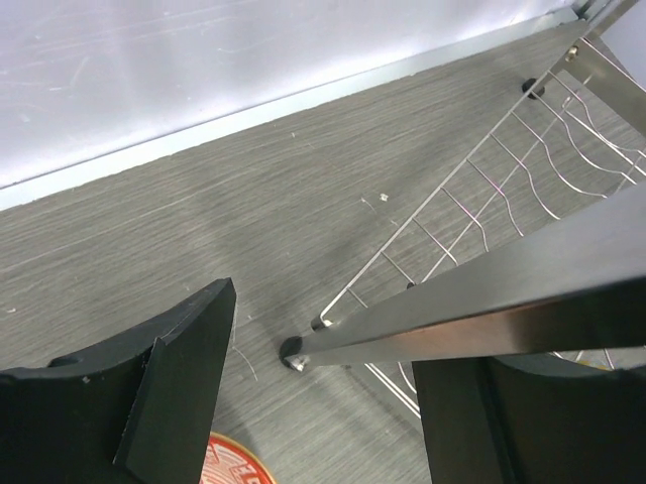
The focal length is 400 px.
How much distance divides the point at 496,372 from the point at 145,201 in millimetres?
286

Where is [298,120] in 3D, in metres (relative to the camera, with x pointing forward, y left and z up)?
(0.352, 0.022, 0.110)

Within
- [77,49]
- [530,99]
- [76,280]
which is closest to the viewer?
[77,49]

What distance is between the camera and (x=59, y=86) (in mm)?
244

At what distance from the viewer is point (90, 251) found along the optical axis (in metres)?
0.278

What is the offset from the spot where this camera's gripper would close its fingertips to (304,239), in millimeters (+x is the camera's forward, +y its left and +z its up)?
(167, 13, 20)

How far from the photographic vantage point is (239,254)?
0.301m

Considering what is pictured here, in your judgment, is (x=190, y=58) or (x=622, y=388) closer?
(x=622, y=388)

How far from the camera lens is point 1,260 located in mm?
264

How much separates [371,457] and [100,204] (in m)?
0.268

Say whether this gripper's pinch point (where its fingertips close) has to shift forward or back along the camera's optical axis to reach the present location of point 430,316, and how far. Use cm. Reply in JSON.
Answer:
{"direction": "back", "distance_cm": 6.4}

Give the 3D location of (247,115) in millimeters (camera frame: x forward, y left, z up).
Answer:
(348, 67, 113)

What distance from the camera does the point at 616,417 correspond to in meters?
0.048

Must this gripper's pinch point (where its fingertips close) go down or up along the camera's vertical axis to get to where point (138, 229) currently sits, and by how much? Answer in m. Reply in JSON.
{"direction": "up", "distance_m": 0.028}

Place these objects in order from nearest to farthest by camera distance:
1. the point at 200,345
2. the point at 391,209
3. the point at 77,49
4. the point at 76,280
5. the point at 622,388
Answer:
1. the point at 622,388
2. the point at 200,345
3. the point at 77,49
4. the point at 76,280
5. the point at 391,209

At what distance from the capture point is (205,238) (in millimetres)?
299

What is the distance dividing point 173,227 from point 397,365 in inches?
7.83

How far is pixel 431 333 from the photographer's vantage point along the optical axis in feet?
0.271

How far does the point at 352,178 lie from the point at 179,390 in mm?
274

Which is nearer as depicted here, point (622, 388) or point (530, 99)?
point (622, 388)

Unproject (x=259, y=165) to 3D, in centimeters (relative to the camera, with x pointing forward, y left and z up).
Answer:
(32.9, 5.3, 6.5)

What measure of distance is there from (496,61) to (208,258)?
0.379 m

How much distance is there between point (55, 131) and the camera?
27.2 centimetres

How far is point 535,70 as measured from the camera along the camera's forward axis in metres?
0.445

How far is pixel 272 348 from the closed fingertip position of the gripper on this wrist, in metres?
0.150

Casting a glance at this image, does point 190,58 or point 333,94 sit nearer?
point 190,58

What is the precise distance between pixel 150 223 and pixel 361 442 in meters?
0.220
